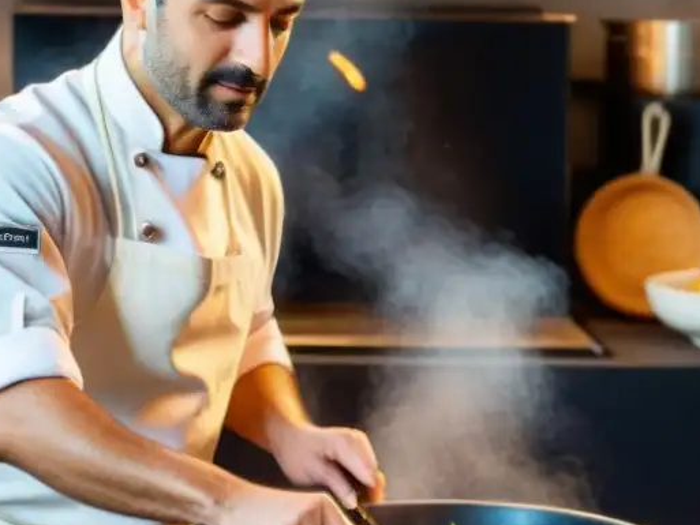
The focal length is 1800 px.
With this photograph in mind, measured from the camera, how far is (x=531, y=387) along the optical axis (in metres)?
3.36

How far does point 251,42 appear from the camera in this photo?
2.00 meters

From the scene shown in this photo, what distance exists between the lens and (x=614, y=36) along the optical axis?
3.84 meters

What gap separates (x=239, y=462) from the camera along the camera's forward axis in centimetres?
337

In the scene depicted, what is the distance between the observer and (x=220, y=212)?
7.64 ft

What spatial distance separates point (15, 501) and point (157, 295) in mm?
301

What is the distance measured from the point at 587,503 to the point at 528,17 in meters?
1.02

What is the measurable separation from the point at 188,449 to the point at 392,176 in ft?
5.03

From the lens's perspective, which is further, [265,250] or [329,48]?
[329,48]

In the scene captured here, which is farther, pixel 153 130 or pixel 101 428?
pixel 153 130

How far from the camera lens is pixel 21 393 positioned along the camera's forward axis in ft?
5.93

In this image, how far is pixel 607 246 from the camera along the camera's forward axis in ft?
12.5

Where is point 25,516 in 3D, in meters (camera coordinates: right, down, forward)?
(-0.39, 0.31, 2.20)

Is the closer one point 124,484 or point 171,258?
point 124,484

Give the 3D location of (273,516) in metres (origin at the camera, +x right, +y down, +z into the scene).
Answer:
(-0.07, 0.23, 1.60)

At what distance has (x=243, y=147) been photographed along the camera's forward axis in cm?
245

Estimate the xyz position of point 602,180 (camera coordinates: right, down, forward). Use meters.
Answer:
(0.55, -0.18, 3.94)

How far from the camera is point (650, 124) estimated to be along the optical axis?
3.73m

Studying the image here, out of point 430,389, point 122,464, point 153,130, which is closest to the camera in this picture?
point 122,464

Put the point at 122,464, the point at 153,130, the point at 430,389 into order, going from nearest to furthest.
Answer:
the point at 122,464, the point at 153,130, the point at 430,389

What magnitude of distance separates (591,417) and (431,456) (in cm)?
32

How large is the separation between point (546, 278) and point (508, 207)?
170 mm

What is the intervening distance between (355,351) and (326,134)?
51 cm
